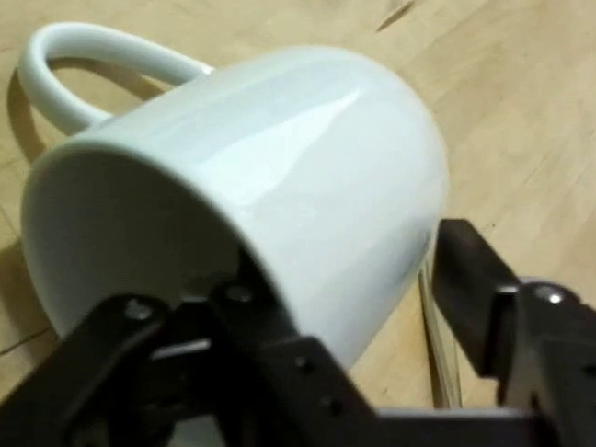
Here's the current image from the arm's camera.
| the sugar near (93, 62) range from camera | Not visible. |
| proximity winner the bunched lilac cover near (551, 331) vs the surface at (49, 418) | Not in view. |
